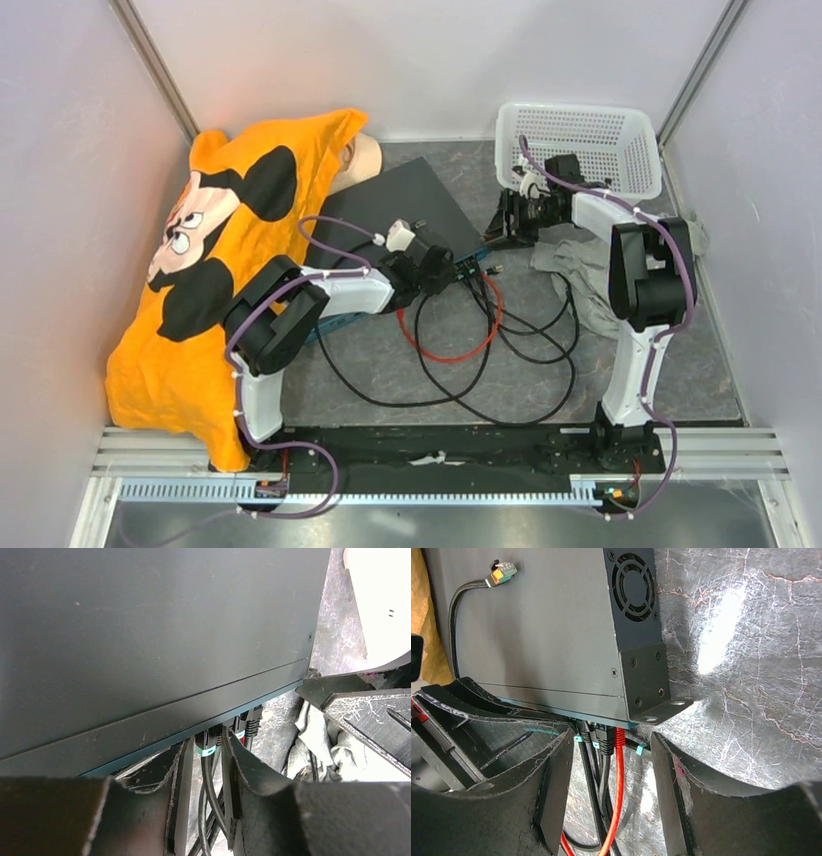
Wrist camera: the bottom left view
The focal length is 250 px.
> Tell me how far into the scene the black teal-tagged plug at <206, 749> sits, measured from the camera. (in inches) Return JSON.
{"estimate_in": 6.0}
